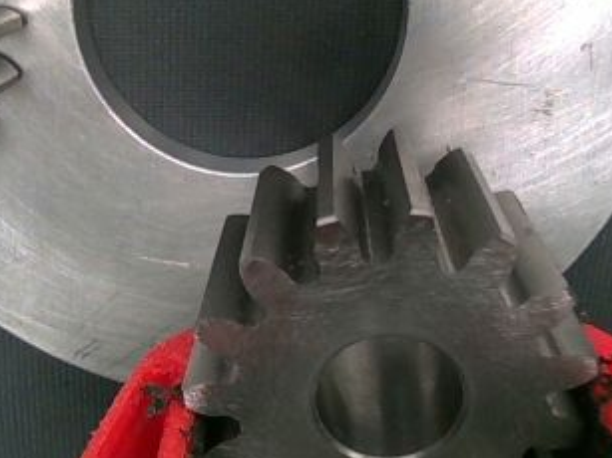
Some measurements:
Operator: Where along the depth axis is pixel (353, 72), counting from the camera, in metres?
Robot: It's roughly 0.127 metres from the lens.
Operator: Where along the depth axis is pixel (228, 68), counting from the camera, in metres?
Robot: It's roughly 0.127 metres from the lens.
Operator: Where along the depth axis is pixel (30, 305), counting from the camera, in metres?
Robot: It's roughly 0.139 metres from the lens.
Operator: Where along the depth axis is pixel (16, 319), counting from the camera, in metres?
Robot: It's roughly 0.141 metres from the lens.
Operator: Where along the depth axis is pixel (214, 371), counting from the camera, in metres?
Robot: It's roughly 0.080 metres from the lens.
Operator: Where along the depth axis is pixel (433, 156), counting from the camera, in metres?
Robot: It's roughly 0.127 metres from the lens.
